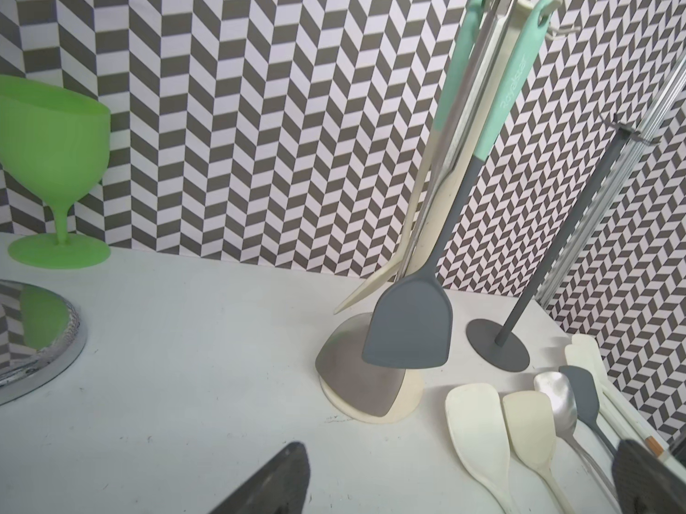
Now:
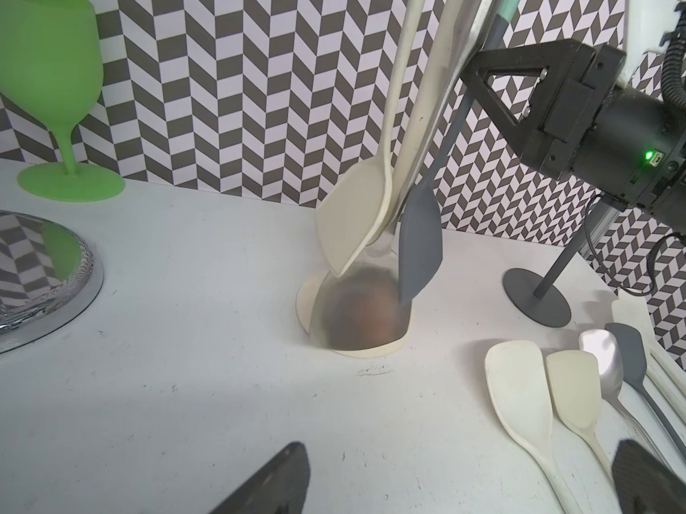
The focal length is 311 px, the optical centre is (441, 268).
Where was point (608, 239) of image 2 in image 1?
[563, 290]
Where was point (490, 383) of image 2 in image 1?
[450, 423]
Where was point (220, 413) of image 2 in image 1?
[193, 462]
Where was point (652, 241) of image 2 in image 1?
[600, 290]
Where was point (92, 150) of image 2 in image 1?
[82, 222]
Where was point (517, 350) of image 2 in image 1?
[475, 392]
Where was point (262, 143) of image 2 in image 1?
[245, 213]
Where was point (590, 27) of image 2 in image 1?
[523, 121]
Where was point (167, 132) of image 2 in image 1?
[157, 205]
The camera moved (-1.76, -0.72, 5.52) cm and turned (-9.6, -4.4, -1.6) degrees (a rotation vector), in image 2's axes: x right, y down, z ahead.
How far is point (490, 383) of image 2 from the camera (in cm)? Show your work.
Match in image 1: (450, 423)
Lens distortion: small, but non-square pixels can throw off triangulation
Depth ~ 34.9 cm
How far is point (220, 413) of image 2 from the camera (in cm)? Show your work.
Match in image 1: (193, 462)
Lens distortion: small, but non-square pixels can throw off triangulation
Depth ~ 25.4 cm
